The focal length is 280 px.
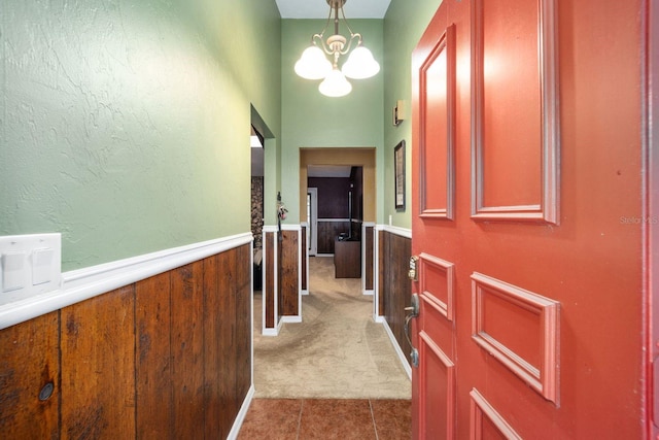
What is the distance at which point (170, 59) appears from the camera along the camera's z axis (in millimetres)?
917

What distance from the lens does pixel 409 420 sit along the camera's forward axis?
1.66 metres

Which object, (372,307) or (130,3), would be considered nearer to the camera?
(130,3)

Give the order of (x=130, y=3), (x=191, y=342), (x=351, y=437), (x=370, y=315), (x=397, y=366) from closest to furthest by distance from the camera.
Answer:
(x=130, y=3)
(x=191, y=342)
(x=351, y=437)
(x=397, y=366)
(x=370, y=315)

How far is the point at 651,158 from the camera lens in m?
0.34

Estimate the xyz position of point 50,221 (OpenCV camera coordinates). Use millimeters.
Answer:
(-529, 2, 526)

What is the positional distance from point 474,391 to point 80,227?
1001 millimetres

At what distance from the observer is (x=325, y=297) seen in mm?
4137

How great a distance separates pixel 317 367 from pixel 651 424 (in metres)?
2.16

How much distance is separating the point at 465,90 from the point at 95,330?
1.09 m

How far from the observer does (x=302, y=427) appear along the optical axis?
161 centimetres

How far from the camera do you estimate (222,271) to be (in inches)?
54.3

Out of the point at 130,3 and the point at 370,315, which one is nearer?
the point at 130,3

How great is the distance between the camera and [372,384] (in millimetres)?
1997

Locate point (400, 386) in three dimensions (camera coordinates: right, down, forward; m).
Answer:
(0.50, 1.18, 1.97)

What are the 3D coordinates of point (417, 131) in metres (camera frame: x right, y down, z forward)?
(0.34, -0.34, 1.07)

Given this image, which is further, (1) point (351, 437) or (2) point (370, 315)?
(2) point (370, 315)

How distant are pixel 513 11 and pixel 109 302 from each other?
3.71 ft

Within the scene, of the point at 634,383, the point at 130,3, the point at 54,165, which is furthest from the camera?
the point at 130,3

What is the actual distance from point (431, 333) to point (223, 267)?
3.28 ft

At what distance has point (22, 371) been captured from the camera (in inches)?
18.8

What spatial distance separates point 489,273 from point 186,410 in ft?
3.74

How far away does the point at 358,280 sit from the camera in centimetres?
519
